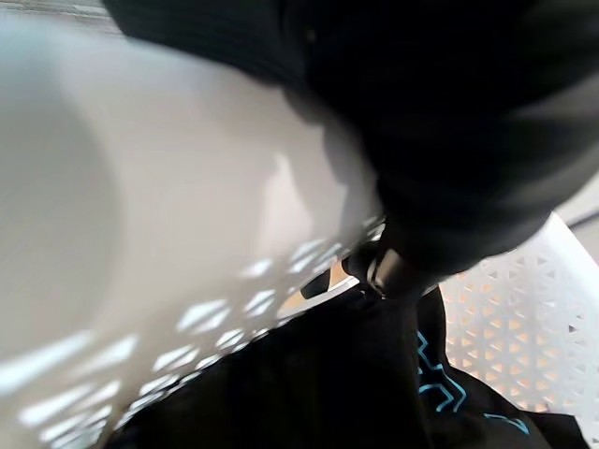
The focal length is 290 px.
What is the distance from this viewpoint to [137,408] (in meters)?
0.103

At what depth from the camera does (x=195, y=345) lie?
0.082m

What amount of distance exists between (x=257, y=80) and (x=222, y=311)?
5.5 cm

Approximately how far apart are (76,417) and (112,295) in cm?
5.1

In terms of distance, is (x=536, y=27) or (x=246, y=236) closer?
(x=536, y=27)

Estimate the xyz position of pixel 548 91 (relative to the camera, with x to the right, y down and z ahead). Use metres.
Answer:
(0.036, -0.023, 0.043)

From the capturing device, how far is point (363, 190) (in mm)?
76

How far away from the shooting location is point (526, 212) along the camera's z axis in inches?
2.33

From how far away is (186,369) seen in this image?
0.318 ft

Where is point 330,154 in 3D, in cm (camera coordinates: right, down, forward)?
(0.6, -2.0, 6.7)

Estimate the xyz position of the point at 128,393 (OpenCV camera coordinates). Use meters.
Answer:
(-0.051, 0.044, 0.085)

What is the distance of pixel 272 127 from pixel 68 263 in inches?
1.69

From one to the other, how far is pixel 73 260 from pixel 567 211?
15.29 inches

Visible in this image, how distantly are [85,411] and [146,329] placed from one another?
4.0 centimetres

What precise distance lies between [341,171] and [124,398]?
90mm

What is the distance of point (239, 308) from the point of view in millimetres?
81

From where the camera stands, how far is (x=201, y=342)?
0.084 m

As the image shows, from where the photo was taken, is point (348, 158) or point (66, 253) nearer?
point (66, 253)

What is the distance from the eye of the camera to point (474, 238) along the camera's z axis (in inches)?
2.68

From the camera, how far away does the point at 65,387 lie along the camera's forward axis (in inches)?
2.42
